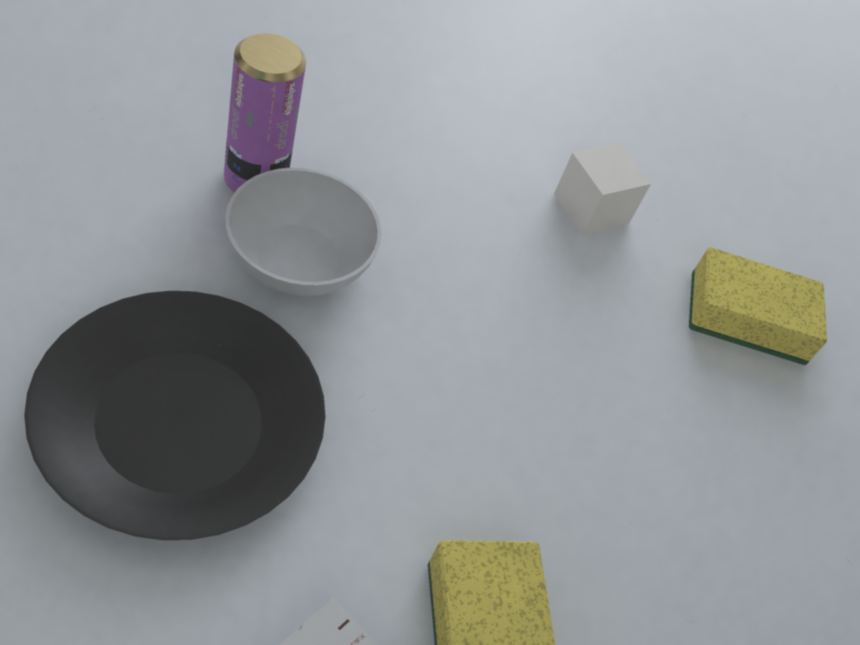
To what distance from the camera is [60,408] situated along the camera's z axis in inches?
26.78

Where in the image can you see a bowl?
(302,231)

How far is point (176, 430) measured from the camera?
0.700m

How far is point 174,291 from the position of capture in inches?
29.33

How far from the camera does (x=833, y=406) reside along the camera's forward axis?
33.47 inches

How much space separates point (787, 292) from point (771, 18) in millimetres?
468

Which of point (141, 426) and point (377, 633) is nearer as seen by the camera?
point (377, 633)

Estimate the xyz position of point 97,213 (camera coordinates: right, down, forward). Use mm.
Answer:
(-260, -85, 803)

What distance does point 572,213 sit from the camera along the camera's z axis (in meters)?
0.913

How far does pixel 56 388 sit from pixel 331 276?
0.227 meters

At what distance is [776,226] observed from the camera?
971 millimetres

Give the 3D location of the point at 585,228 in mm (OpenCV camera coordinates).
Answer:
(136, -83, 900)

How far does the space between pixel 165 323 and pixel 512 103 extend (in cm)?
42.8

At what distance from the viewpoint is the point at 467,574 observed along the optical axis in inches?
25.57

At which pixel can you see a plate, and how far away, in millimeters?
(175,415), 707 millimeters

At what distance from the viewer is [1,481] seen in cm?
65.6

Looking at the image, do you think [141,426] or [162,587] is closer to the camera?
[162,587]

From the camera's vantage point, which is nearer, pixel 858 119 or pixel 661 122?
pixel 661 122

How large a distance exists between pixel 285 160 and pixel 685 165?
1.323ft
